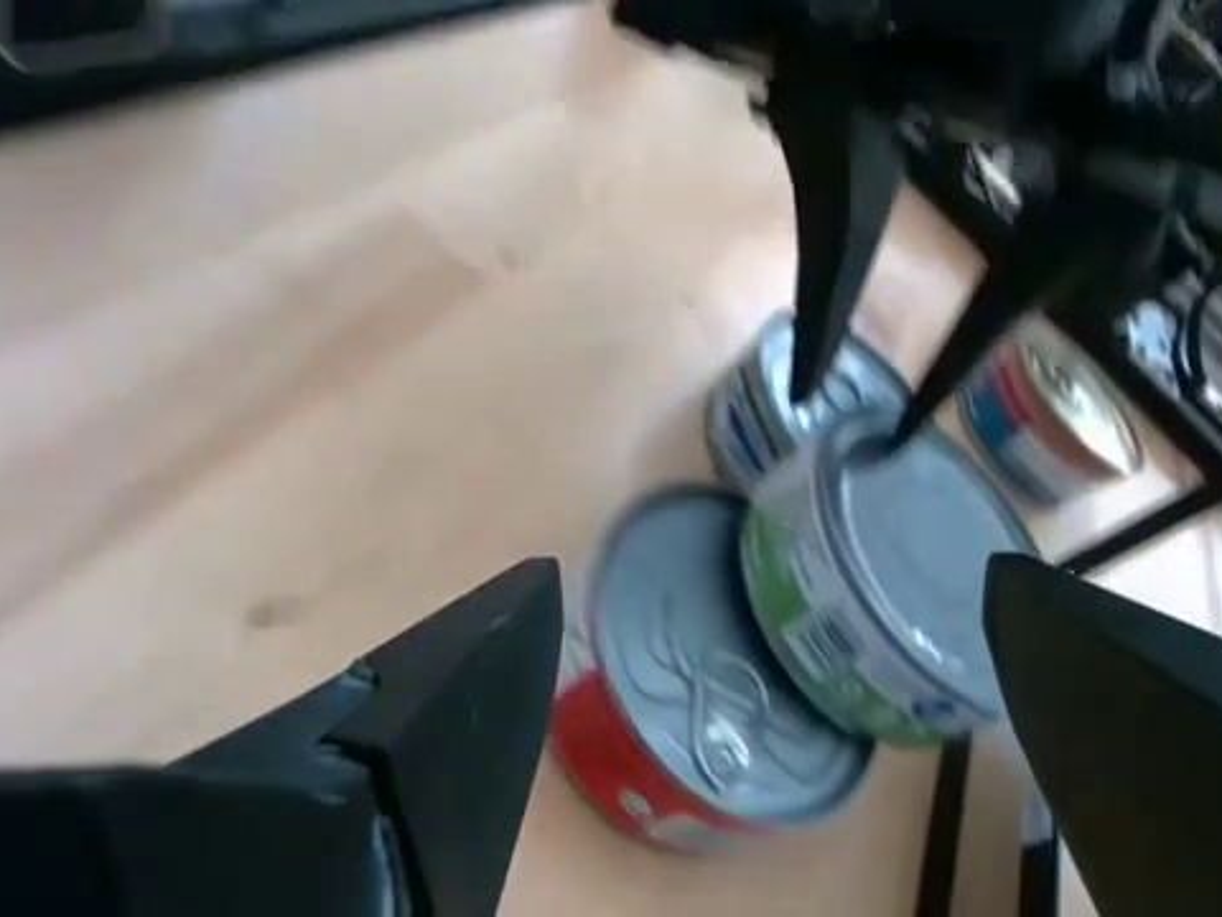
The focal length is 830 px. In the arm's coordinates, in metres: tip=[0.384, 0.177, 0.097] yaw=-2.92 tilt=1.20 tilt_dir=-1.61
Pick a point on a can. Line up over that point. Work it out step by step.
Can: at (701, 755)
Going straight down, the gripper lands at: (469, 824)
Offset right in the image: about 0.037 m
Offset up in the image: about 0.013 m
Image right, in the arm's axes = (cos(yaw), sin(yaw)) = (cos(-2.92), sin(-2.92)) = (-0.976, -0.220)
Image up, in the arm's axes = (-sin(yaw), cos(yaw)) = (0.220, -0.976)
Move = offset right * image right + offset up * image up = 0.037 * (-0.976, -0.220) + 0.013 * (0.220, -0.976) = (-0.033, -0.021) m
Target = tip + move = (0.384, 0.177) + (-0.033, -0.021) = (0.351, 0.156) m
Length of the move = sqrt((-0.033)^2 + (-0.021)^2) = 0.039 m
Lined up before the move (within 0.02 m)? 0.039 >= 0.02, so no
